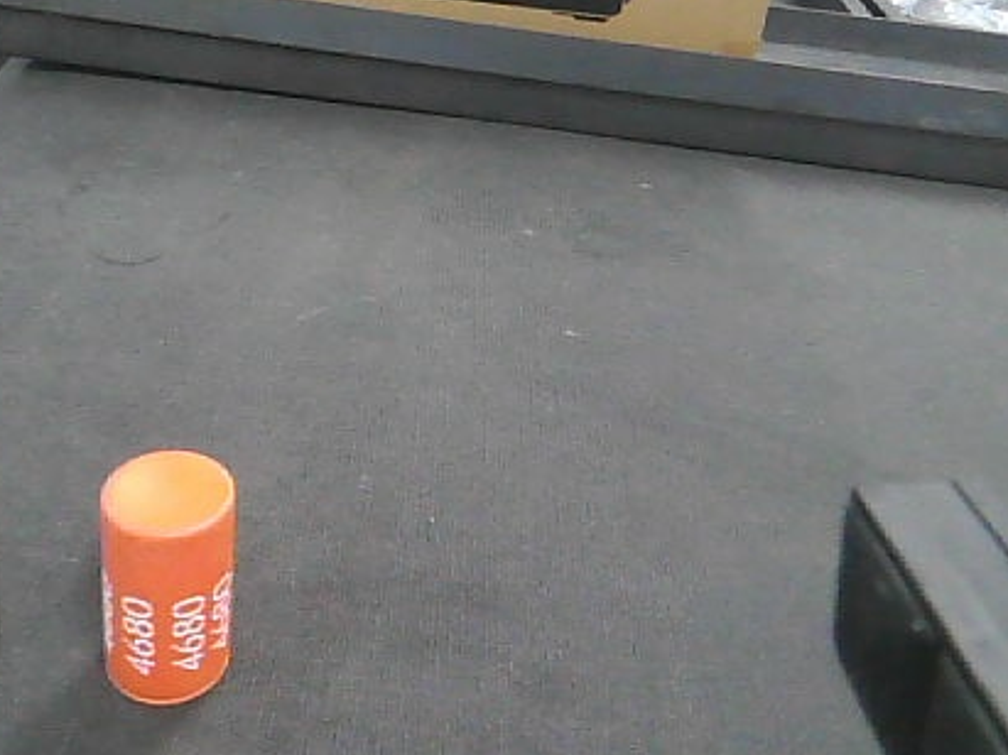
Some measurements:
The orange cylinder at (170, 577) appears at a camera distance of 40.0 cm.
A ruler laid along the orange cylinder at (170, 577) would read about 8.8 cm.
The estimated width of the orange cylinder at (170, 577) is 4.4 cm.
